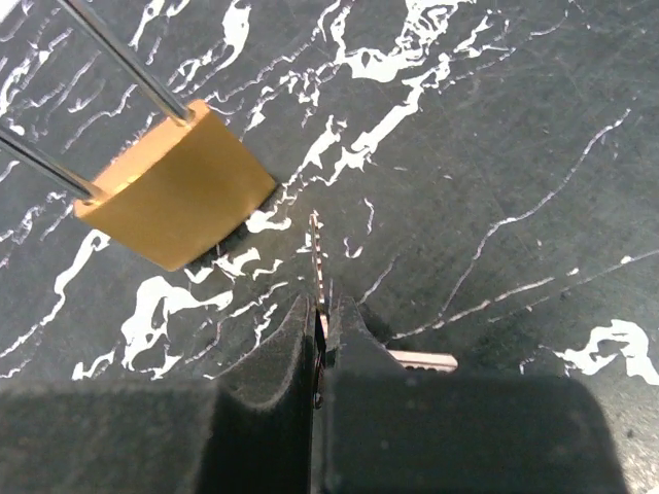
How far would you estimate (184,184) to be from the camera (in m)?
0.159

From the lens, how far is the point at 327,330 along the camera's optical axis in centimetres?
10.8

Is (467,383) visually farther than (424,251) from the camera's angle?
No

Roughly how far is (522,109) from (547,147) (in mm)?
17

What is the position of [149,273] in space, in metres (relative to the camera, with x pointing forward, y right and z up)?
(0.199, -0.079, -0.012)

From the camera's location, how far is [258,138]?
0.194 m

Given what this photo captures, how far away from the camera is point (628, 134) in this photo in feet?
0.444

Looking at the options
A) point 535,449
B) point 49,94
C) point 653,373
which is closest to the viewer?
point 535,449

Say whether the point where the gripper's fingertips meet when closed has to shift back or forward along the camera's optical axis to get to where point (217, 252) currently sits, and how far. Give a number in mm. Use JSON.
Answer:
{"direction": "forward", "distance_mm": 38}

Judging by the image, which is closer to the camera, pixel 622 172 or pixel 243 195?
pixel 622 172

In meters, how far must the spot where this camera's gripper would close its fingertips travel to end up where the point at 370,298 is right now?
0.017

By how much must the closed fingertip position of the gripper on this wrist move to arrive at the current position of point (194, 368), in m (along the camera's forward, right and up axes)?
(0.028, -0.052, -0.029)

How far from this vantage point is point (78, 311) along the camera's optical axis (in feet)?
0.690

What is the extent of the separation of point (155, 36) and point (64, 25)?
8.2cm

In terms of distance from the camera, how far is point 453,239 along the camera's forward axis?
149 millimetres

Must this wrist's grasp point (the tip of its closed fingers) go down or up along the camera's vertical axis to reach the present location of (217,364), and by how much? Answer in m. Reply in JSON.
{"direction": "down", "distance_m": 0.026}

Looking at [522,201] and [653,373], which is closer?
[653,373]

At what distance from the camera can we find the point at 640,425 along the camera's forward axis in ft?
0.379

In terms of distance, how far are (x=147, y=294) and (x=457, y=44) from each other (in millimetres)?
163

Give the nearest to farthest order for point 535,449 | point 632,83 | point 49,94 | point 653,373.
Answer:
point 535,449, point 653,373, point 632,83, point 49,94

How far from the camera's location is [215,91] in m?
0.212

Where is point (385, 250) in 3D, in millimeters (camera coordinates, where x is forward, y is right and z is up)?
(158, 20, -1)

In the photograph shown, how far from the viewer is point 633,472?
11.4 centimetres

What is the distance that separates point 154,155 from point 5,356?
0.150 meters

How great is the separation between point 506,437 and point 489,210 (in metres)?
0.126

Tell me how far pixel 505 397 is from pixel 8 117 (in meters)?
0.329

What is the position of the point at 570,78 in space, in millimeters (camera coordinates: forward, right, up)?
(147, 82, 57)
